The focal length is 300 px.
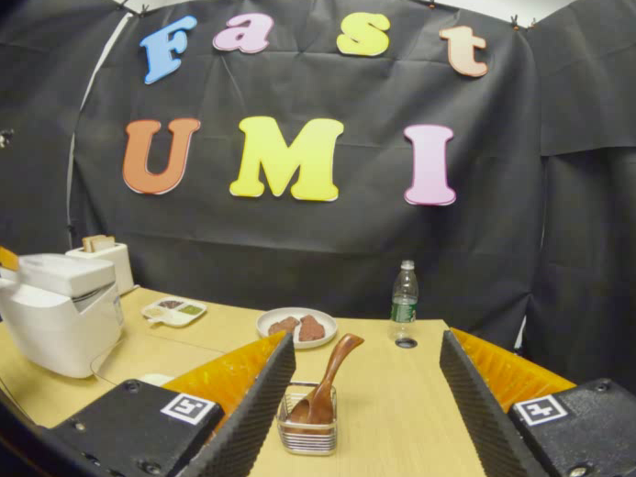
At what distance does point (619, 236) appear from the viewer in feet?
1.620

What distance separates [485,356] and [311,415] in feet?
1.087

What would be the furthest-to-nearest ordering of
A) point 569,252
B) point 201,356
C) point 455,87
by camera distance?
point 455,87 > point 569,252 > point 201,356

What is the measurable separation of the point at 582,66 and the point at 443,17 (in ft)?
2.117

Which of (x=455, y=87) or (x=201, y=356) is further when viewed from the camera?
(x=455, y=87)

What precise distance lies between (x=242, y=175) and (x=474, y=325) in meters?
1.008

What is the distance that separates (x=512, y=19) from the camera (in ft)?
2.617

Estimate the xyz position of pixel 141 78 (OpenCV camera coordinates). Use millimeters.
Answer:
(-755, -690, 860)

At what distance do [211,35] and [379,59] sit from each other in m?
0.708

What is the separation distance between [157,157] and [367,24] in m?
0.994

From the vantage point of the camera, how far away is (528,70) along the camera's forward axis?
2.574 feet

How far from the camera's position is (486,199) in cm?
89.1

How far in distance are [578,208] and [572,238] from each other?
0.370 ft

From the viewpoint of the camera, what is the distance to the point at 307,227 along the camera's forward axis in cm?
95.8

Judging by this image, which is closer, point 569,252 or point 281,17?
point 569,252

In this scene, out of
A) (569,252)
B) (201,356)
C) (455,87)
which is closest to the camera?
(201,356)

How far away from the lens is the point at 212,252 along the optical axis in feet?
3.160

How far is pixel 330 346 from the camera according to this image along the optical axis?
67.5 centimetres

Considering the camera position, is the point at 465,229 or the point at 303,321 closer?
the point at 303,321

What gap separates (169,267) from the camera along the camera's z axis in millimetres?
956

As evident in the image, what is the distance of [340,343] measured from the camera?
0.420m

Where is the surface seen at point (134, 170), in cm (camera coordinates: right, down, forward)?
(-69.1, -26.2, 91.0)

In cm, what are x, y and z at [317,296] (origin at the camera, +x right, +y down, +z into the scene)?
(-0.7, 21.9, 96.7)
